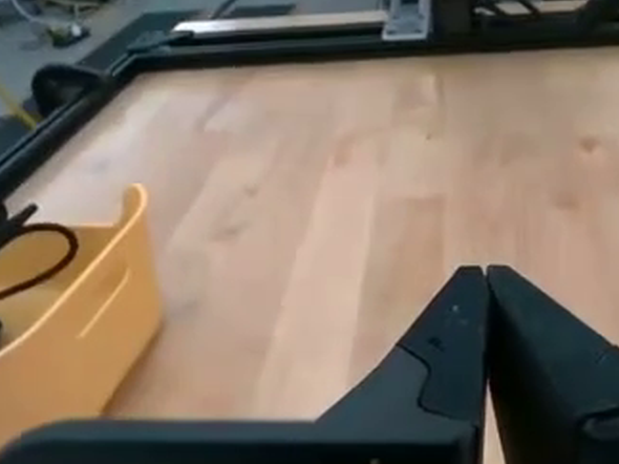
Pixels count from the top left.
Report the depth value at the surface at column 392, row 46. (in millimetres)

664 millimetres.

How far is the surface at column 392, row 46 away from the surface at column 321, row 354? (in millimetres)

About 433 millimetres apart.

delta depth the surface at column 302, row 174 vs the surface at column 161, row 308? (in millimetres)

The surface at column 302, row 174 is 118 millimetres farther back.

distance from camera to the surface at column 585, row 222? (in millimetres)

It's 381 millimetres away.

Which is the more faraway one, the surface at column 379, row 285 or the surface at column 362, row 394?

That's the surface at column 379, row 285.

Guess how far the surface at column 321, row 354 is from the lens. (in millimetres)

It's 333 millimetres away.

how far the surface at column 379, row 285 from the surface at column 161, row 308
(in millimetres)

Roughly 125 millimetres in a straight line.

